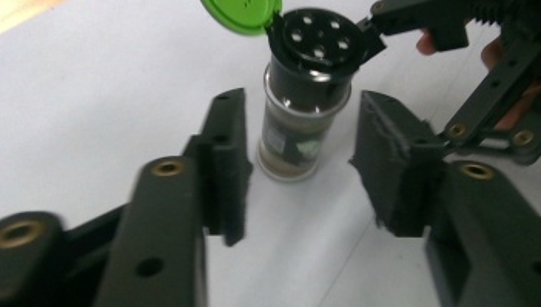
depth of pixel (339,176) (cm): 22.3
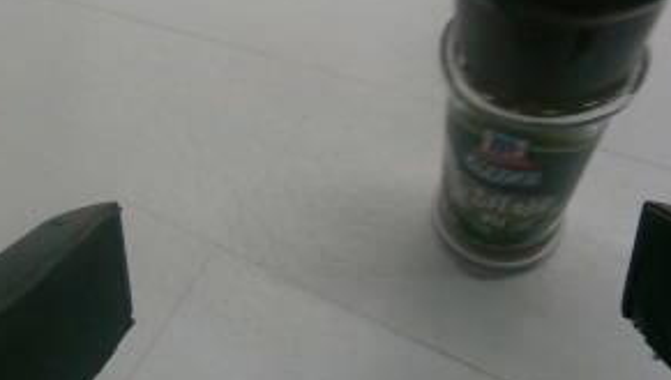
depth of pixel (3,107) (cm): 24.5
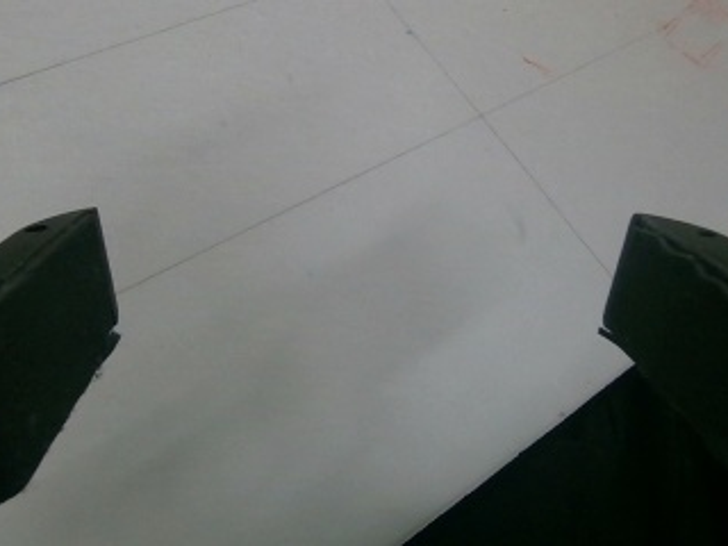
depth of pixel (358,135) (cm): 19.0
